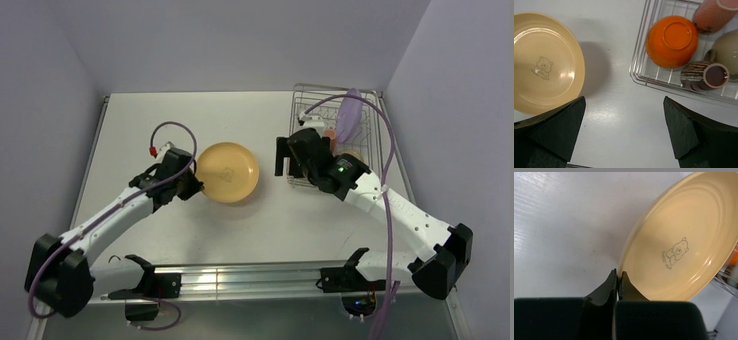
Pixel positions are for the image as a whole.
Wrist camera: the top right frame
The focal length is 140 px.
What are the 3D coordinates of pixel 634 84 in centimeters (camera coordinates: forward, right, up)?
(35.3, 1.4, -0.2)

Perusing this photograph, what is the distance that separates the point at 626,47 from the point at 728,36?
0.22 m

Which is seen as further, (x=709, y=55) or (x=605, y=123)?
(x=605, y=123)

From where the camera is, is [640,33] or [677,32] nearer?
[677,32]

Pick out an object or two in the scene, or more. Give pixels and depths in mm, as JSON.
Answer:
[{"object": "white bowl", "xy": [725, 49], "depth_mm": 265}, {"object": "pink mug", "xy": [715, 15], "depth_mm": 242}, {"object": "upturned orange bowl", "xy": [672, 41], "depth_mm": 262}, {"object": "dark striped cup", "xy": [704, 77], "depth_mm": 227}]

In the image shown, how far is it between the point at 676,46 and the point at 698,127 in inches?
8.47

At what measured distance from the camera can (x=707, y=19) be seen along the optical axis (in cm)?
25.9

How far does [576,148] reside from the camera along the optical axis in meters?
0.37

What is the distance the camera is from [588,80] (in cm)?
36.7

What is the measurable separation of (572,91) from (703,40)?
1.065 ft

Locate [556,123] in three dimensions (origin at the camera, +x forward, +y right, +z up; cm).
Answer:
(9.2, -4.9, -2.7)

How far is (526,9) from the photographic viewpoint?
1.279ft

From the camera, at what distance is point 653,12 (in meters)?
0.35

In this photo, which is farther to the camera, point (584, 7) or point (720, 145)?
point (584, 7)

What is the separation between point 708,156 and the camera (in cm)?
6.6

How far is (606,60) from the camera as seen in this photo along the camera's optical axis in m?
0.36

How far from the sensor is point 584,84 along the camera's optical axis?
1.208ft

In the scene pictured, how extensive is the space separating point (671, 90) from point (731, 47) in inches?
5.86
